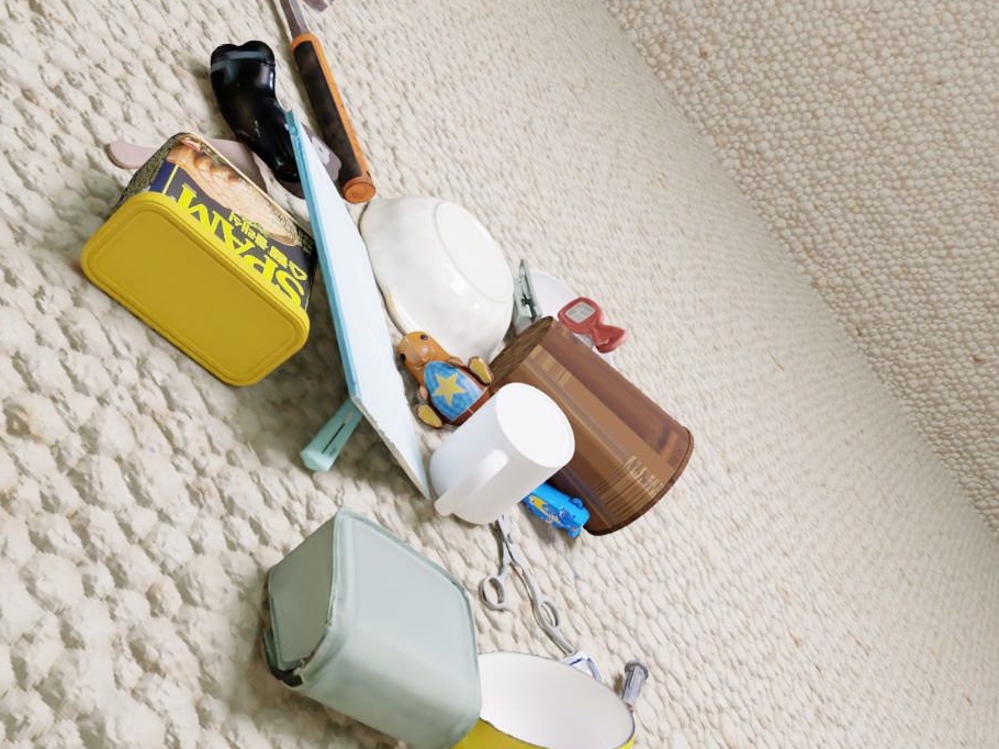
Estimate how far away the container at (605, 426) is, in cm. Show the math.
Edge pixels: (505, 346), (659, 501)
True size across the line of sight ~ 19.7 cm
Size in the image = sqrt((659 - 505)**2 + (501 - 346)**2) = 218 px
Focal length ~ 1010 px
Distance from the camera = focal length * true size / size in the image = 1010 * 19.7 / 218 = 91.3 cm
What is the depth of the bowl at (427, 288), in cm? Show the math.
Edge pixels: (446, 200), (447, 352)
True size across the line of sight ~ 14.3 cm
Size in the image = sqrt((447 - 446)**2 + (352 - 200)**2) = 152 px
Distance from the camera = focal length * true size / size in the image = 1010 * 14.3 / 152 = 95.0 cm
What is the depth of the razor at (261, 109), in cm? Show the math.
Edge pixels: (253, 40), (283, 185)
True size across the line of sight ~ 11.9 cm
Size in the image = sqrt((283 - 253)**2 + (185 - 40)**2) = 148 px
Distance from the camera = focal length * true size / size in the image = 1010 * 11.9 / 148 = 81.2 cm
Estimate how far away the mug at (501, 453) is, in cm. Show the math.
Edge pixels: (434, 507), (558, 405)
True size across the line of sight ~ 12.1 cm
Size in the image = sqrt((558 - 434)**2 + (507 - 405)**2) = 161 px
Distance from the camera = focal length * true size / size in the image = 1010 * 12.1 / 161 = 75.9 cm
